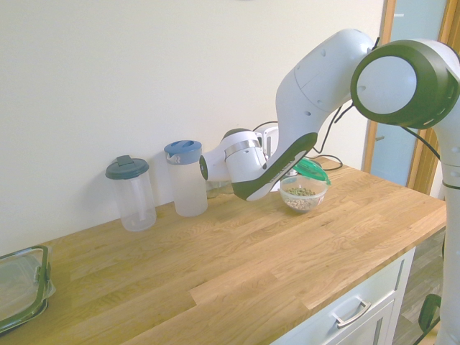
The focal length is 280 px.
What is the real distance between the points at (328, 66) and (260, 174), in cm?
26.6
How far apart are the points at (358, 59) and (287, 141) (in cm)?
18.2
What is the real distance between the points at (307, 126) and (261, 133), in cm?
29.4
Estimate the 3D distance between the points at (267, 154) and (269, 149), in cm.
1.9
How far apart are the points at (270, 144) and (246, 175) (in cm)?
21.8
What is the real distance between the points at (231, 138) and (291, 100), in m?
0.215
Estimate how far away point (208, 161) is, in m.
0.723
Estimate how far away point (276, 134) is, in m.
0.839
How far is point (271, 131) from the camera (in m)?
0.824
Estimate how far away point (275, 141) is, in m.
0.842
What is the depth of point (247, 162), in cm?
66.2
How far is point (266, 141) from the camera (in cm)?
82.8
